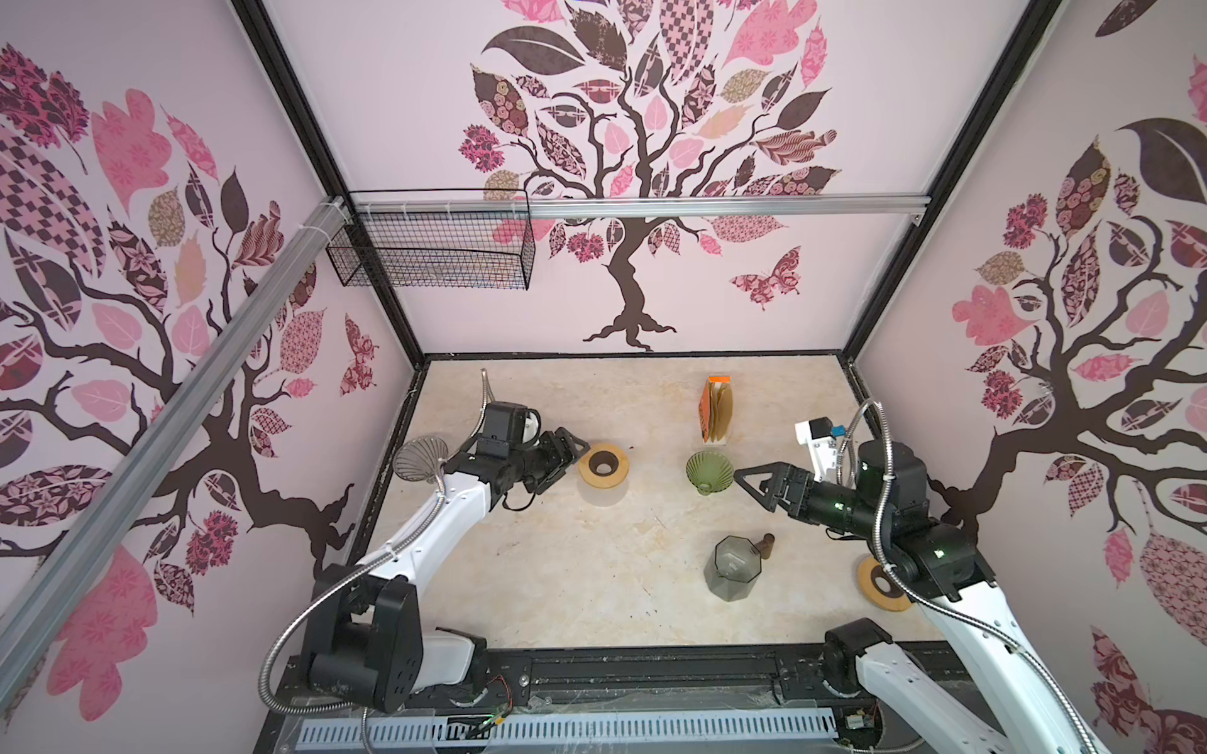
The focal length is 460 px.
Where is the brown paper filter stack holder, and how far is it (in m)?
(716, 397), 1.045 m
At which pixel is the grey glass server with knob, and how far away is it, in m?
(733, 567), 0.920 m
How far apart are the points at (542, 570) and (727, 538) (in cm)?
35.6
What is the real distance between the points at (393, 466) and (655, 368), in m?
0.664
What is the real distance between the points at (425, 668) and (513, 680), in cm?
26.0
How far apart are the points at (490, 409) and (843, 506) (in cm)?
49.6
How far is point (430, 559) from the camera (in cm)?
48.9
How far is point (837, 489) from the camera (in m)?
0.595
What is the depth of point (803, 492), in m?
0.591
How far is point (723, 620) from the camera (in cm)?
82.0
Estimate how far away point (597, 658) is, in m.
0.784
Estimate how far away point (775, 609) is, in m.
0.833
